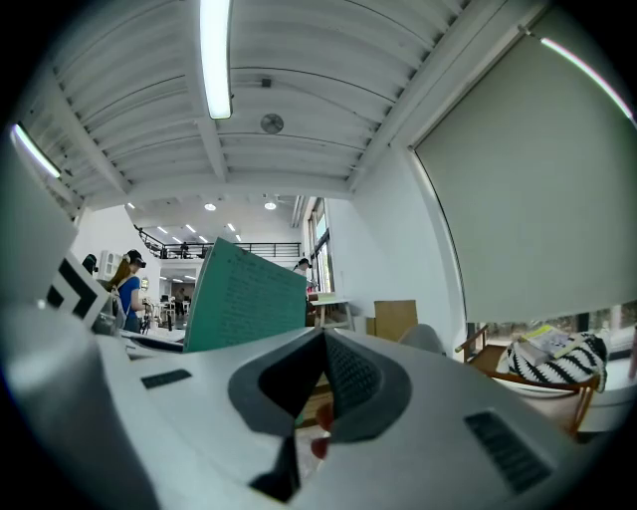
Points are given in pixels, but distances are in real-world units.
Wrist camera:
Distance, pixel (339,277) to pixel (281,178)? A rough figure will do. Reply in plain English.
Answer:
Straight line: 2.1 metres.
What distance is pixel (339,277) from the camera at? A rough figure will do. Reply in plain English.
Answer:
I'd say 3.0 metres.
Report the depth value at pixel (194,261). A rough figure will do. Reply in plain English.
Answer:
It's about 5.7 metres away.
